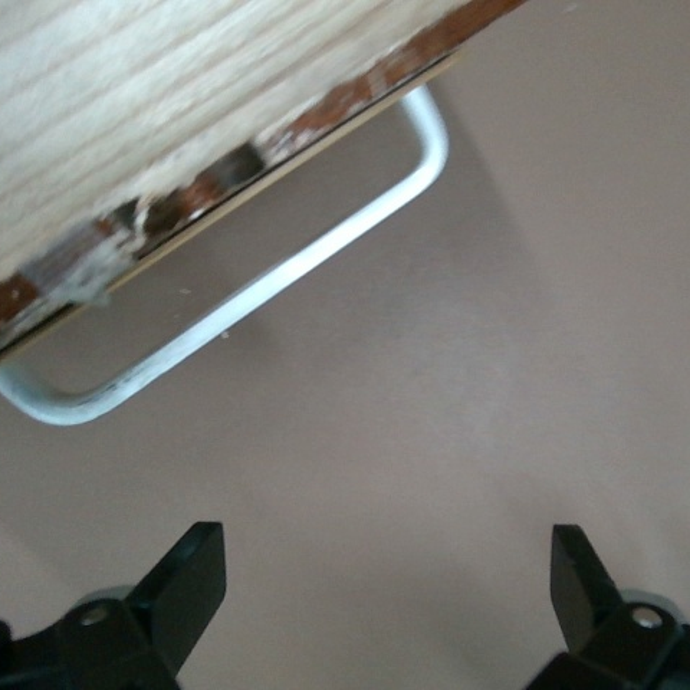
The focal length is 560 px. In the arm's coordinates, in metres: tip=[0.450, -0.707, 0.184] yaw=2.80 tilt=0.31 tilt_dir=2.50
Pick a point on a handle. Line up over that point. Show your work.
Handle: at (52, 406)
Spot straight below the gripper: (311, 401)
Offset right in the picture ≈ -0.095 m
Offset up in the picture ≈ 0.045 m
Picture right, in the arm's axes = (cos(yaw), sin(yaw)) = (cos(2.80), sin(2.80)) = (-0.942, 0.335)
Picture up, in the arm's axes = (-sin(yaw), cos(yaw)) = (-0.335, -0.942)
Move = offset right × picture right + offset up × picture up = -0.095 × (-0.942, 0.335) + 0.045 × (-0.335, -0.942) = (0.074, -0.074) m
New position = tip + move = (0.450, -0.707) + (0.074, -0.074) = (0.524, -0.781) m
Length of the move = √(0.074² + (-0.074)²) = 0.105 m
Lined up to begin with (within 0.02 m)? 0.105 ≥ 0.02, so no
